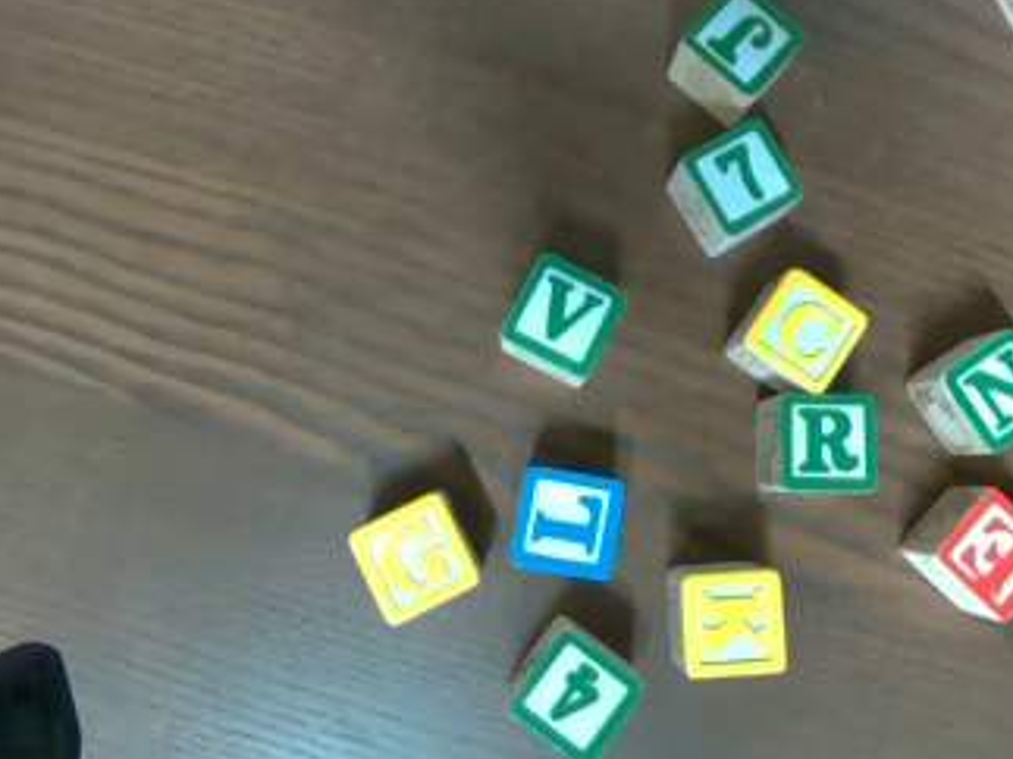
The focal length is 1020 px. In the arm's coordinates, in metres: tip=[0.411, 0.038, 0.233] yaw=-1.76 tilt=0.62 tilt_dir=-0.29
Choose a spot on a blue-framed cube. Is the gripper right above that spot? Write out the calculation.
Blue-framed cube: at (562, 544)
Going straight down, the gripper lands at: (500, 566)
Error right in the image ≈ 0.018 m
Error up in the image ≈ 0.008 m
Image right, in the arm's axes = (cos(yaw), sin(yaw)) = (cos(-1.76), sin(-1.76)) = (-0.188, -0.982)
Image up, in the arm's axes = (-sin(yaw), cos(yaw)) = (0.982, -0.188)
Move = error right × image right + error up × image up = 0.018 × (-0.188, -0.982) + 0.008 × (0.982, -0.188) = (0.004, -0.019) m
New position = tip + move = (0.411, 0.038) + (0.004, -0.019) = (0.415, 0.019) m
Length of the move = √(0.004² + (-0.019)²) = 0.019 m
Lined up (within 0.02 m)? 0.019 < 0.02, so yes
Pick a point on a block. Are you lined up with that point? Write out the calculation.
Block: at (980, 550)
Going straight down, the gripper lands at: (500, 566)
Error right in the image ≈ 0.145 m
Error up in the image ≈ 0.006 m
Image right, in the arm's axes = (cos(yaw), sin(yaw)) = (cos(-1.76), sin(-1.76)) = (-0.188, -0.982)
Image up, in the arm's axes = (-sin(yaw), cos(yaw)) = (0.982, -0.188)
Move = error right × image right + error up × image up = 0.145 × (-0.188, -0.982) + 0.006 × (0.982, -0.188) = (-0.021, -0.144) m
New position = tip + move = (0.411, 0.038) + (-0.021, -0.144) = (0.390, -0.106) m
Length of the move = √((-0.021)² + (-0.144)²) = 0.146 m
Lined up (within 0.02 m)? 0.146 ≥ 0.02, so no
